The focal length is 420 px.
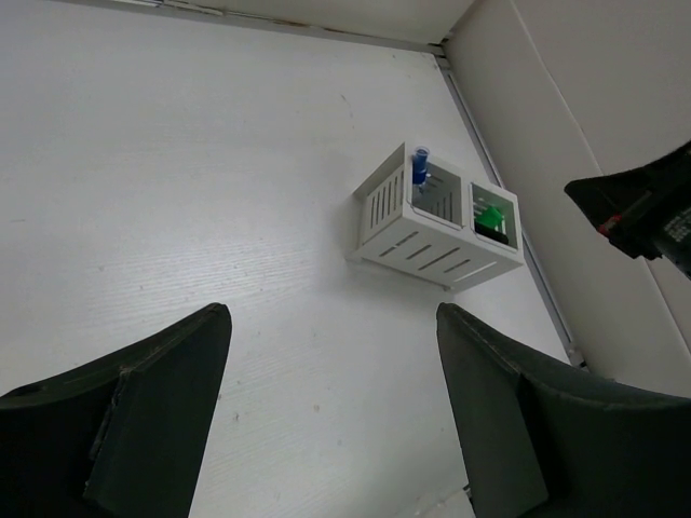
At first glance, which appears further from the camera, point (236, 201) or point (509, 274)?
point (509, 274)

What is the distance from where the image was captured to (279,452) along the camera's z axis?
1.419 ft

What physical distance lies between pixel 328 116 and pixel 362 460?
1.545 feet

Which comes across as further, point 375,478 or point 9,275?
point 375,478

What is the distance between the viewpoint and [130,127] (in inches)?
18.62

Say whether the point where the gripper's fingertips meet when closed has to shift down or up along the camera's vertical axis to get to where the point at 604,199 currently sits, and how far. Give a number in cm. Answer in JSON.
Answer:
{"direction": "up", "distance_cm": 7.8}

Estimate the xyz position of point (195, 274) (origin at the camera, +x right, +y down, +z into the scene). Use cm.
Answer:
(-16.4, 1.0, 45.3)

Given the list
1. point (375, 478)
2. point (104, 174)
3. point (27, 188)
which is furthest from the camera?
point (375, 478)

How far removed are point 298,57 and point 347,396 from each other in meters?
0.499

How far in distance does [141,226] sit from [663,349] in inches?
30.14

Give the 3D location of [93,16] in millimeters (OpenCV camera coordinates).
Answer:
(-305, -297, 499)

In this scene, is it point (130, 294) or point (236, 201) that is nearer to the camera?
point (130, 294)

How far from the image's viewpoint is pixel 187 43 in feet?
1.810

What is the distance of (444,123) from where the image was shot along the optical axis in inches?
30.01

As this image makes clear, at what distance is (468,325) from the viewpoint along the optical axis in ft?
0.385

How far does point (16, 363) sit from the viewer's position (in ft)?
1.162

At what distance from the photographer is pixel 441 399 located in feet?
1.813

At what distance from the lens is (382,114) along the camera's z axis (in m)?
0.688

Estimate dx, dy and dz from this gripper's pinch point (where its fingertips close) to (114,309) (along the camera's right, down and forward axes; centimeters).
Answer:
(-21.9, 2.6, 25.4)

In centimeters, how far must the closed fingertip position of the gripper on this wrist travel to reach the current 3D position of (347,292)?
39.0

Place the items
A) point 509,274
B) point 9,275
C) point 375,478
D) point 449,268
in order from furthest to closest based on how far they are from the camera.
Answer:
point 509,274 > point 449,268 > point 375,478 > point 9,275

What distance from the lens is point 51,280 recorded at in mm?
387

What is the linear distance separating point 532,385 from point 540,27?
0.823 meters

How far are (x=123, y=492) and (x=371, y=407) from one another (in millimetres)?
445

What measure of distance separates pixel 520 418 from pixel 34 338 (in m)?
0.422

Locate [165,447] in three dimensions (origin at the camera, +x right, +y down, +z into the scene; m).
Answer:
(-0.042, 0.042, 0.097)

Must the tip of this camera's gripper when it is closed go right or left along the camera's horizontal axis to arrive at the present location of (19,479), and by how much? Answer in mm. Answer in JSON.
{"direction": "left", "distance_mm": 40}
